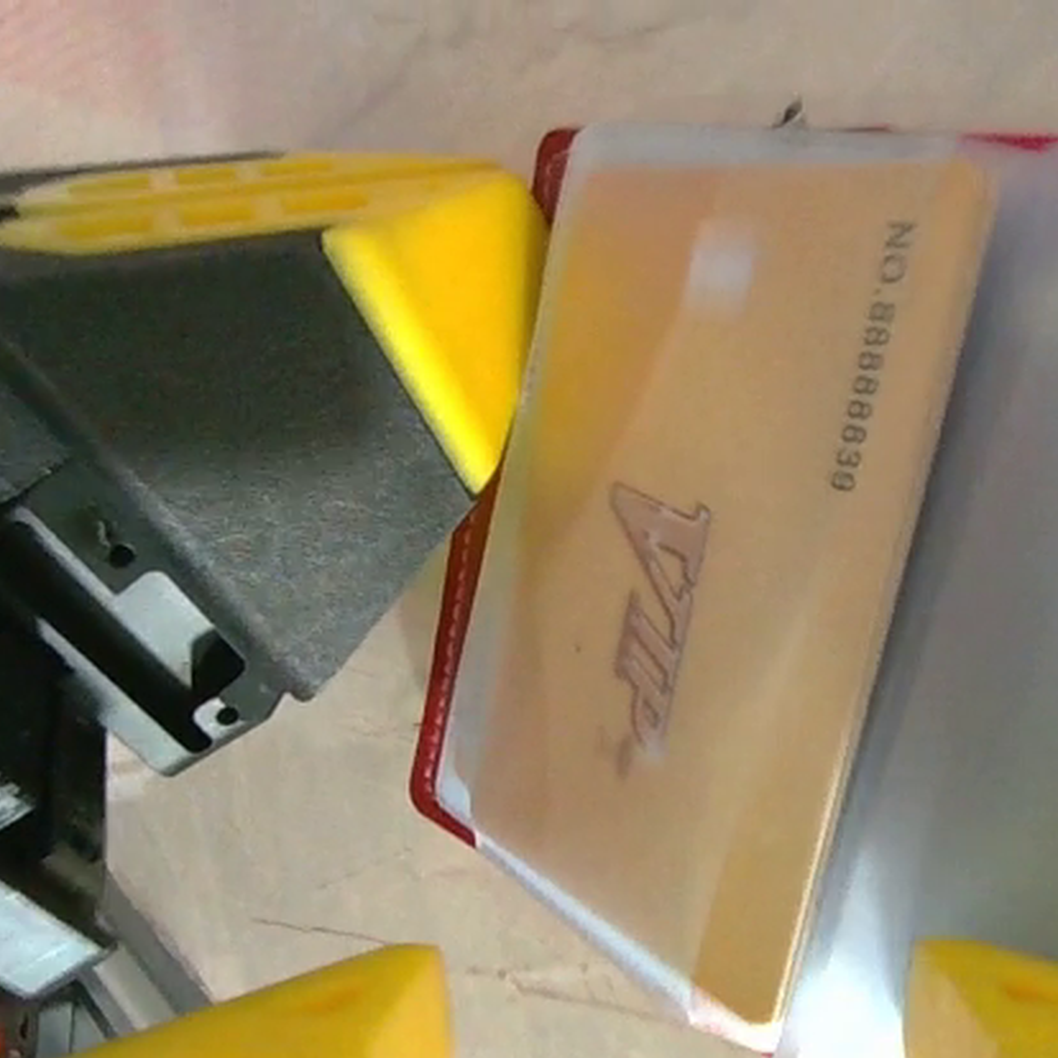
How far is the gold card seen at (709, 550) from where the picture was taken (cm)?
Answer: It's 10.8 cm away.
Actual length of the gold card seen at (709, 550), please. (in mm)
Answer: 91 mm.
